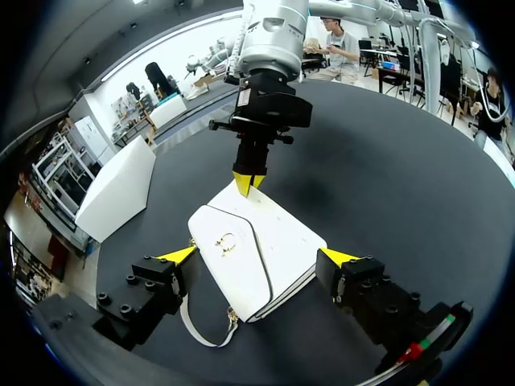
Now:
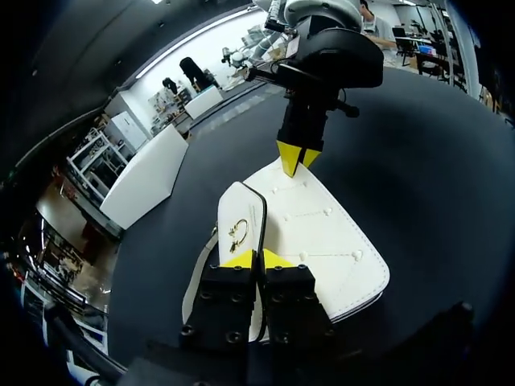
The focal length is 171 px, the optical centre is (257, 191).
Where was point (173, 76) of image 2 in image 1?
[137, 81]
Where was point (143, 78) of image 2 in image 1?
[108, 81]
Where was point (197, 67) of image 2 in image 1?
[161, 73]
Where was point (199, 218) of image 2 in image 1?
[180, 228]
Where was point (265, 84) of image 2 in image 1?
[228, 97]
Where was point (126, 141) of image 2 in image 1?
[88, 148]
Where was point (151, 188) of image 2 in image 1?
[127, 201]
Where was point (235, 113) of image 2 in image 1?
[201, 126]
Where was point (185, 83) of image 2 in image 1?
[148, 88]
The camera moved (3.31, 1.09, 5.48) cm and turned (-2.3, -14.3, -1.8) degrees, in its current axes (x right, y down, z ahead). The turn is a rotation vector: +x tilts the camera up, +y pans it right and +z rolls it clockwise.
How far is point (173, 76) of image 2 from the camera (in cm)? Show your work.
In image 1: (137, 81)
Lens distortion: too large to triangulate
Depth by eye ≈ 403.6 cm
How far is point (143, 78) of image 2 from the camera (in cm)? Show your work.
In image 1: (108, 81)
Lens distortion: too large to triangulate
Depth by eye ≈ 375.6 cm
